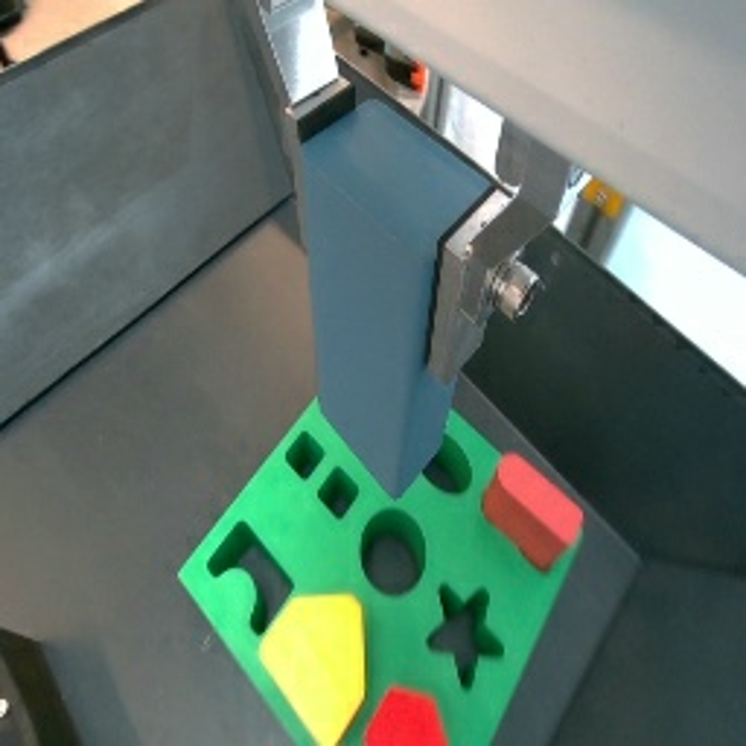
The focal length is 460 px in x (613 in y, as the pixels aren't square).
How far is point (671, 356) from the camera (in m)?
0.337
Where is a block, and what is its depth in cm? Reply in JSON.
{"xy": [523, 502], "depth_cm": 32.3}
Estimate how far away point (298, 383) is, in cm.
47.7
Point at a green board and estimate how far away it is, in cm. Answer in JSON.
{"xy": [313, 505], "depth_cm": 37.2}
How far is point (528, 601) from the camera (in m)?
0.343
